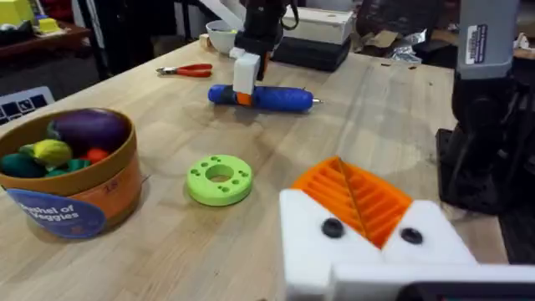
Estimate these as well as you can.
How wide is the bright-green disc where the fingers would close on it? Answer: 8.5 centimeters
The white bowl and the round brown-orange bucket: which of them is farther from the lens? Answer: The white bowl
